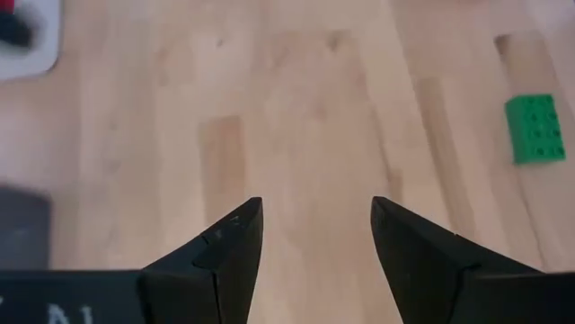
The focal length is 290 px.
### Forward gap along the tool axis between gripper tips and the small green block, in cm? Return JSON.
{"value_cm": 17.1}

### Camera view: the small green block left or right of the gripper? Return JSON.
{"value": "right"}

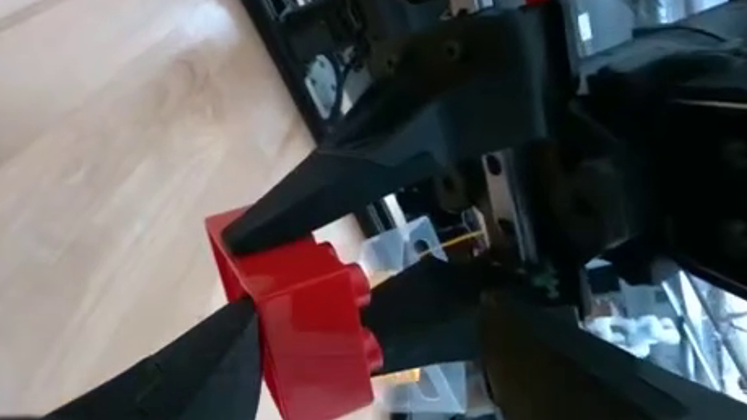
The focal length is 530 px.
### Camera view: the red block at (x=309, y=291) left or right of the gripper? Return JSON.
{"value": "left"}

